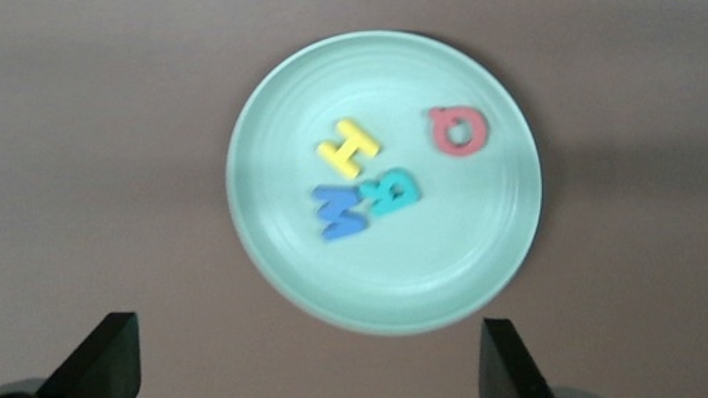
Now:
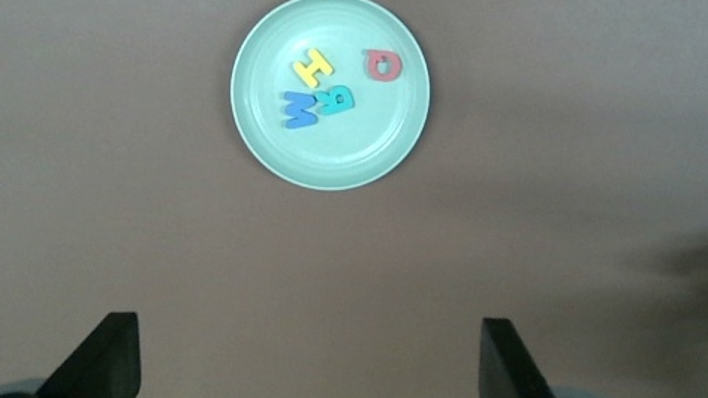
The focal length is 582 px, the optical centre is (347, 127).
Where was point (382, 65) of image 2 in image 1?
[456, 129]
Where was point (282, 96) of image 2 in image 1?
[310, 194]
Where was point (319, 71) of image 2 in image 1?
[359, 151]
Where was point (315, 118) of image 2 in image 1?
[363, 222]
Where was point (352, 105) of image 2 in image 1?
[418, 196]
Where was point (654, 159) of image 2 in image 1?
out of view
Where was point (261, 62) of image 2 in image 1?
[271, 148]
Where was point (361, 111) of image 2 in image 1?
[434, 204]
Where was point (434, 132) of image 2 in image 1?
[560, 222]
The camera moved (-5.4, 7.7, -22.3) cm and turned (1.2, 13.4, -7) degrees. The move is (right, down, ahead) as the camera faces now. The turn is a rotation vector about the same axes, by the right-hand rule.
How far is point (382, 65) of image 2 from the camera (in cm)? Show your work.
Same point in image 1: (456, 129)
Lens distortion: small
Without the rotation = (456, 129) rotated by (-1.2, -13.4, 7) degrees = (317, 146)
Parallax in y = 146 - 65 = 81 px
Pixels from centre = 146 - 127 = 19 px
Depth = (focal length * move down - pixels from centre * move ahead) / parallax = (582 * 7.7 - 19 * (-22.3)) / 81 = (4481.4 - (-423.7)) / 81 = 4905.1 / 81 = 60.6 cm
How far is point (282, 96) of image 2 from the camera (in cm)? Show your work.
Same point in image 1: (310, 194)
Lens distortion: small
Without the rotation = (310, 194) rotated by (-1.2, -13.4, 7) degrees = (159, 196)
Parallax in x = 159 - 282 = -123 px
Pixels from centre = 159 - 347 = -188 px
Depth = (focal length * move right - pixels from centre * move ahead) / parallax = (582 * (-5.4) - (-188) * (-22.3)) / (-123) = (-3142.8 - 4192.4) / (-123) = -7335.2 / (-123) = 59.6 cm
